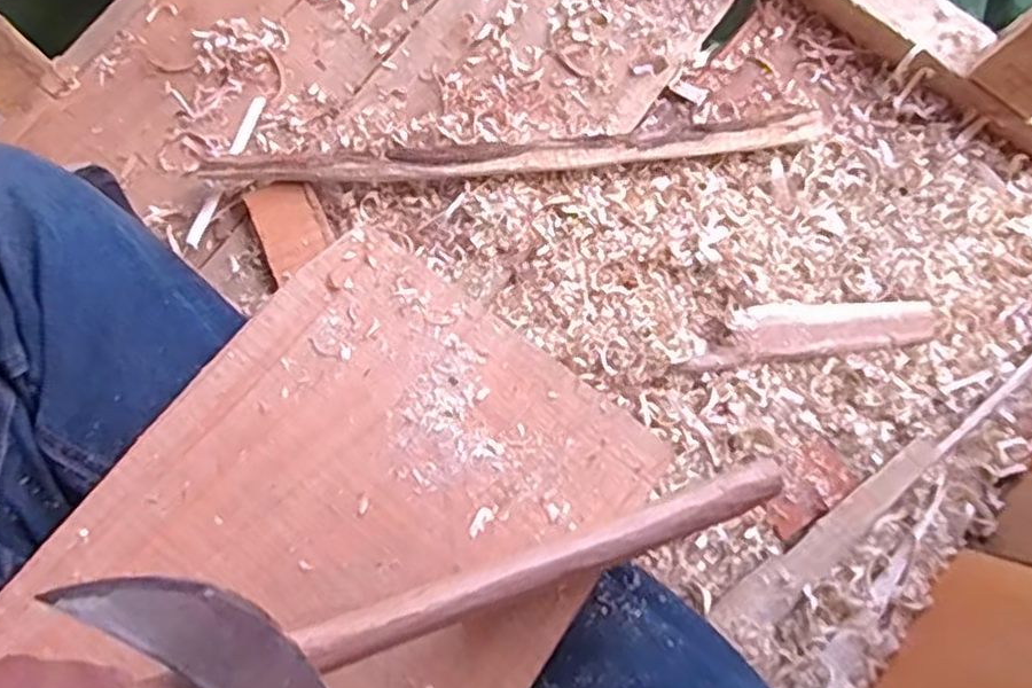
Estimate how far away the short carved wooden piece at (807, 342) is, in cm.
54.3
